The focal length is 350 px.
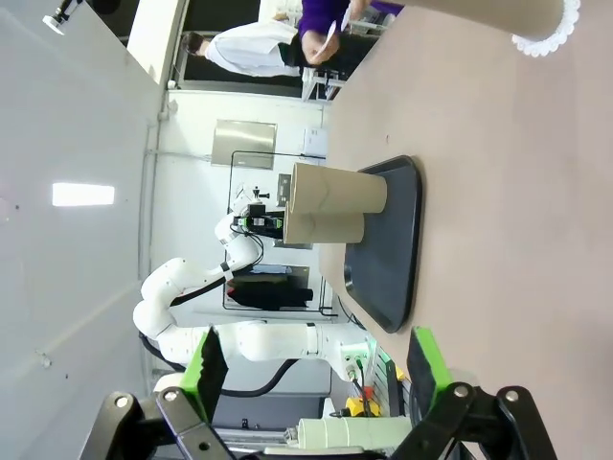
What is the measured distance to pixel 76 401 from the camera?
227.7 centimetres

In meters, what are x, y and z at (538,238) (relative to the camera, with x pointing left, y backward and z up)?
(-0.180, -0.235, 0.001)

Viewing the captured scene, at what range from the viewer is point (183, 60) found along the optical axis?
4059mm

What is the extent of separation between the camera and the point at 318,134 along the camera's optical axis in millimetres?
4259

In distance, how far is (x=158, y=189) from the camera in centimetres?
413.4

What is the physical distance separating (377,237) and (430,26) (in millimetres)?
359

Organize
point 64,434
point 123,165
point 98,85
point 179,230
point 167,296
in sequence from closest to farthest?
point 167,296, point 64,434, point 98,85, point 123,165, point 179,230

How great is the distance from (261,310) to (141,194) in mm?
2053

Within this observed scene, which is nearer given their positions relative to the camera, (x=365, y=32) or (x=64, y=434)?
(x=64, y=434)

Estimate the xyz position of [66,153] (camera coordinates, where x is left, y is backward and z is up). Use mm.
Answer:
(1929, -2204, 672)

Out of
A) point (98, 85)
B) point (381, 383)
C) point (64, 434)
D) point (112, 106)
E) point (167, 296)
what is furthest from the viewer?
point (112, 106)

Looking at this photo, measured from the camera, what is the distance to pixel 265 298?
4215mm

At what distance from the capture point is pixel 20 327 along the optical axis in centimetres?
169.1

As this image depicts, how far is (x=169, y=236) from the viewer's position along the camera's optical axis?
4189mm

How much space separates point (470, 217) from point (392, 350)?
0.870 feet

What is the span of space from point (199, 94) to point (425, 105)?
4387 mm

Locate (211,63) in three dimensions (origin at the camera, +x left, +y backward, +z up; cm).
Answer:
(134.9, -413.5, 235.7)

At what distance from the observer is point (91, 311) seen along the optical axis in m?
2.70

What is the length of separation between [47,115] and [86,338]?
1.93 metres

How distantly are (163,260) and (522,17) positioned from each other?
452.9 centimetres

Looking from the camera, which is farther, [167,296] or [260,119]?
[260,119]

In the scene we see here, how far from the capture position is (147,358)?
4.02m

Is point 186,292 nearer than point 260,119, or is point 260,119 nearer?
point 186,292
